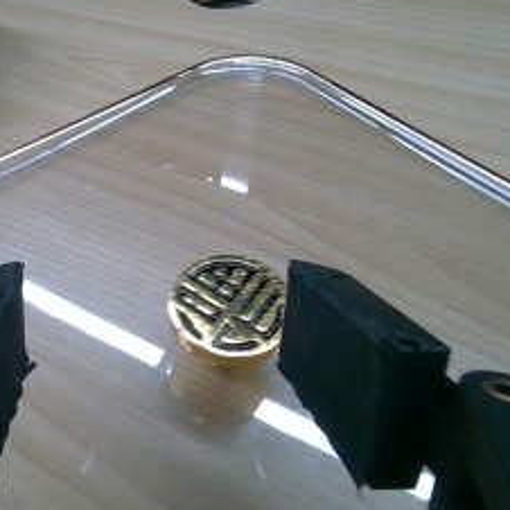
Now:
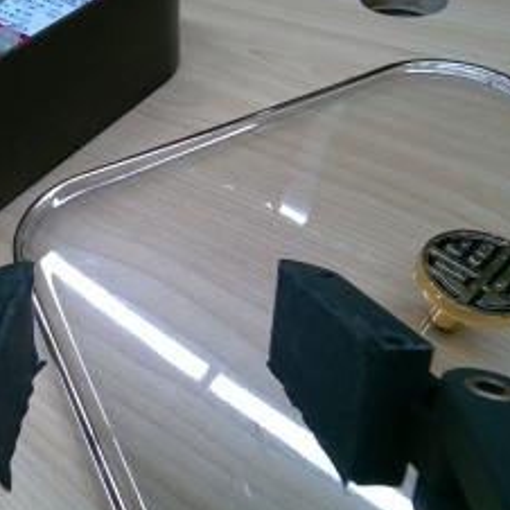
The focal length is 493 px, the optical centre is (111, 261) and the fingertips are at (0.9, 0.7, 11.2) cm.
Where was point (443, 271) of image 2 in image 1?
[189, 306]
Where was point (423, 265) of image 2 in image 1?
[173, 300]
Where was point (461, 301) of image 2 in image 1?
[205, 340]
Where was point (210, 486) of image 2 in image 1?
out of view
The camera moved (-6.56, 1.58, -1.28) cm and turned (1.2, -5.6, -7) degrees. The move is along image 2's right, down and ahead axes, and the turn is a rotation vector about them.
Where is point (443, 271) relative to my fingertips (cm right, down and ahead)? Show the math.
Match in image 1: (189, 306)
Lens distortion: small
With the camera's turn undone = (189, 306) rotated by (-1.2, 5.6, 7) degrees = (233, 330)
Shift in x = 233 - 443 = -210 px
Pixels from centre = 233 - 111 = 122 px
Depth = (focal length · move right - pixels from centre · move ahead) / shift = (493 · (-6.56) - 122 · (-1.28)) / (-210) = (-3234.08 - (-156.16)) / (-210) = -3077.92 / (-210) = 14.7 cm
Right of the camera = (x - centre x) · depth / focal length = (443 - 111) · 14.7 / 493 = 9.9 cm
Down from the camera = (y - centre y) · depth / focal length = (271 - 261) · 14.7 / 493 = 0.3 cm
Offset = (right, down, depth) - fingertips = (9.9, 0.3, 14.7) - (0.9, 0.7, 11.2) = (9.0, -0.4, 3.5) cm
Between the fingers? no
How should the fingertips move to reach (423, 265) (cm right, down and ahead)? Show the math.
Match in image 1: (173, 300)
Lens distortion: small
With the camera's turn undone = (173, 300) rotated by (-1.2, 5.6, 7) degrees = (217, 322)
Shift in x = 217 - 423 = -206 px
Pixels from centre = 217 - 111 = 106 px
Depth = (focal length · move right - pixels from centre · move ahead) / shift = (493 · (-6.56) - 106 · (-1.28)) / (-206) = (-3234.08 - (-135.68)) / (-206) = -3098.4 / (-206) = 15.0 cm
Right of the camera = (x - centre x) · depth / focal length = (423 - 111) · 15.0 / 493 = 9.5 cm
Down from the camera = (y - centre y) · depth / focal length = (265 - 261) · 15.0 / 493 = 0.1 cm
Offset = (right, down, depth) - fingertips = (9.5, 0.1, 15.0) - (0.9, 0.7, 11.2) = (8.6, -0.6, 3.8) cm
Between the fingers? no
